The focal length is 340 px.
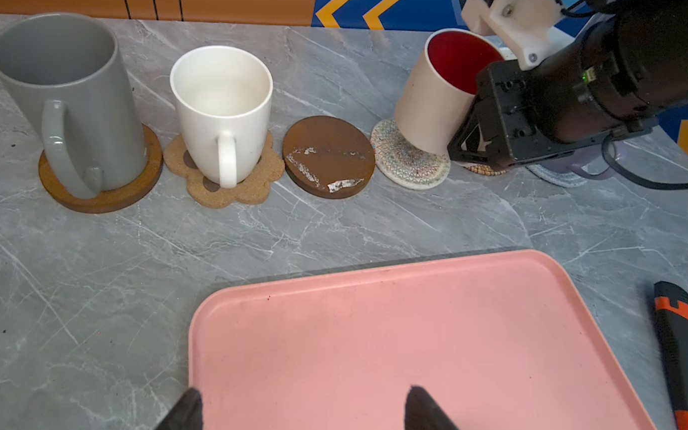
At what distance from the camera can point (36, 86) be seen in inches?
7.74

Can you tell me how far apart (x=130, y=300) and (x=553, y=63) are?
13.74 inches

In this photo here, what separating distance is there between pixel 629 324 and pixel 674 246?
0.510 feet

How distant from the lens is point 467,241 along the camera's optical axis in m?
0.391

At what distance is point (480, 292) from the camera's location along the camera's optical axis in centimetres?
35.7

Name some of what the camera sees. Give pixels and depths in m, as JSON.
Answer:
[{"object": "white woven coaster", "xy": [410, 165], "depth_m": 0.419}, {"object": "red-lined cup", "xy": [439, 92], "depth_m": 0.308}]

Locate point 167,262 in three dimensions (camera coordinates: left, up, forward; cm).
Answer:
(16.1, -4.0, 28.8)

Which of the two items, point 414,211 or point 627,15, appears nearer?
point 627,15

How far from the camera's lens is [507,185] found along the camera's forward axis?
454 millimetres

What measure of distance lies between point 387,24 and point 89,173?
525 mm

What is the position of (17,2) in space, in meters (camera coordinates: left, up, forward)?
(0.432, 0.263, 0.398)

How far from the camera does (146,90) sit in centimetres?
38.0

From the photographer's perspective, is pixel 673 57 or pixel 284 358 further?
pixel 284 358

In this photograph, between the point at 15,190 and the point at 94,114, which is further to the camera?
the point at 15,190

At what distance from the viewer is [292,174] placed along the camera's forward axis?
1.188 feet

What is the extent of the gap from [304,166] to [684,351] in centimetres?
41.0

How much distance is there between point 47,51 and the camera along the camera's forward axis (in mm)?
240

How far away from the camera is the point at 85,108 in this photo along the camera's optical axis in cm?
22.2
